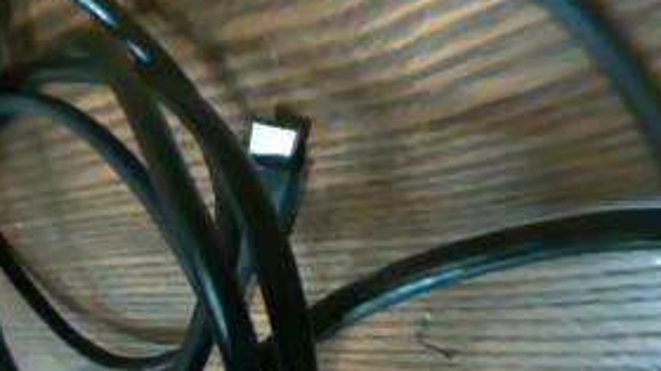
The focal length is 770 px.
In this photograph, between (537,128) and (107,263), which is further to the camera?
(107,263)

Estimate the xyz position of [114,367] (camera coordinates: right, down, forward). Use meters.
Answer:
(-0.059, 0.050, 0.207)

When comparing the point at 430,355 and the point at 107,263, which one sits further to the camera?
the point at 107,263

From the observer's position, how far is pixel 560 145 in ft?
0.35

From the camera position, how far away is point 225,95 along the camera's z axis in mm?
135

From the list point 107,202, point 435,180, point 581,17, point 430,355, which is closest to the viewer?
point 581,17

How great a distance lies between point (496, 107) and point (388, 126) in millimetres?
18

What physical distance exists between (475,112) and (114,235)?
0.331 ft

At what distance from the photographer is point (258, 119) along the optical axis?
132mm

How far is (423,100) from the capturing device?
0.11 m

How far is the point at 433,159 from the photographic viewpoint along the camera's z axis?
4.68 inches

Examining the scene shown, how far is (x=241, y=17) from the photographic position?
0.12 meters

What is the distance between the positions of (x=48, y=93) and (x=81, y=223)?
37 millimetres

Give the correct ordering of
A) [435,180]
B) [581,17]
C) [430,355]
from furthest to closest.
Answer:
[430,355] > [435,180] > [581,17]

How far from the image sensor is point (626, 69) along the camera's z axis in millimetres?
96

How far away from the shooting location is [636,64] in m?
0.10

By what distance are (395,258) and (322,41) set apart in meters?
0.04

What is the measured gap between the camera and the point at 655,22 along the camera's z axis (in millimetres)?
92

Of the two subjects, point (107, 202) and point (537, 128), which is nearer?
point (537, 128)

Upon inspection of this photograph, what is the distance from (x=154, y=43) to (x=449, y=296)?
6.5cm

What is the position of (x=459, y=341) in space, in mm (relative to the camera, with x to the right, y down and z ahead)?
(22, 27, 136)

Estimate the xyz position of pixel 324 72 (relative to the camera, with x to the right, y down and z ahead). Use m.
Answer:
(-0.001, -0.018, 0.121)
